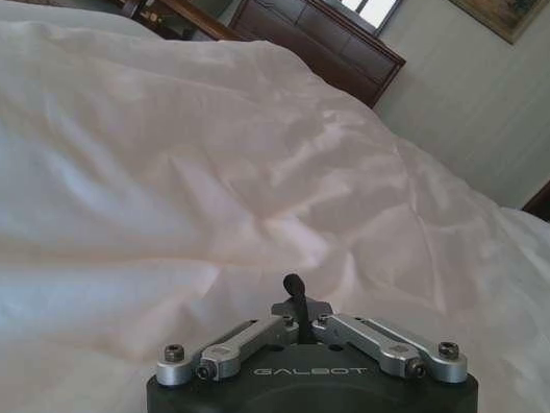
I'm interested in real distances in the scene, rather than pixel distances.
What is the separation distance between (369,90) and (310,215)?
2617mm

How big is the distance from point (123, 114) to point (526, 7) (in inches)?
136.74

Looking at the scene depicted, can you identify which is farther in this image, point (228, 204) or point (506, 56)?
point (506, 56)

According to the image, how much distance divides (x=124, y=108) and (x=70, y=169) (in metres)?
0.10

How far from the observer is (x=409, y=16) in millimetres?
3053

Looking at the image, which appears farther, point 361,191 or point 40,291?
point 361,191

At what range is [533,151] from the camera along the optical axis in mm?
3234

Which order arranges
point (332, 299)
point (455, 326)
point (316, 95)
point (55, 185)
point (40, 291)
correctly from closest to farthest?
point (40, 291), point (55, 185), point (332, 299), point (455, 326), point (316, 95)

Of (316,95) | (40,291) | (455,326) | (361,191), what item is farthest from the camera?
(316,95)

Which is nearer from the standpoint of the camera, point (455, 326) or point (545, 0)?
point (455, 326)

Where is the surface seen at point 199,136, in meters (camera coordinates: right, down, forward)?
(-0.074, -0.069, 0.405)

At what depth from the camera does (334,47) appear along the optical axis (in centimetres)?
276.4

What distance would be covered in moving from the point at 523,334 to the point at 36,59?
549 millimetres

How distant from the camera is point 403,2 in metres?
3.02

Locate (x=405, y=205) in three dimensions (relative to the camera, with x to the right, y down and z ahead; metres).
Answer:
(0.197, -0.001, 0.619)

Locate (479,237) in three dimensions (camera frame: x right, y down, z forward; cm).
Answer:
(38.2, 5.7, 76.2)

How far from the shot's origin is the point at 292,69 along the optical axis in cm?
120.1

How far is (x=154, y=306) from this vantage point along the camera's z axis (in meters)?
0.21

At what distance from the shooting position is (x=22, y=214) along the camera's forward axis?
20.1cm

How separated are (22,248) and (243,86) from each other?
1.656 feet

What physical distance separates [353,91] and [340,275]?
2725 mm

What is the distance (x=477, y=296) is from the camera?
491 millimetres

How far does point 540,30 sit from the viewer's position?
2.95 meters
